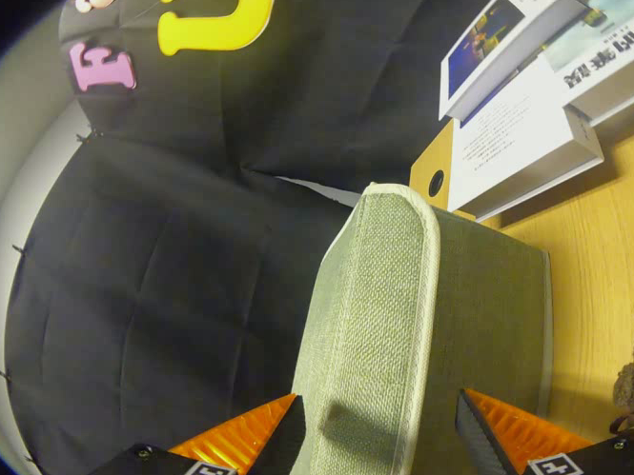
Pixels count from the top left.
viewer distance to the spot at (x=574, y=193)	20 cm.
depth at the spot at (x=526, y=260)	21 cm.
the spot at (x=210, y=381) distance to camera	84 cm.
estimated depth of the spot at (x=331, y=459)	13 cm.
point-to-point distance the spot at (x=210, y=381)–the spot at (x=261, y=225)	60 cm.
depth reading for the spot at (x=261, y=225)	103 cm.
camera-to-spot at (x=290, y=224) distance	102 cm.
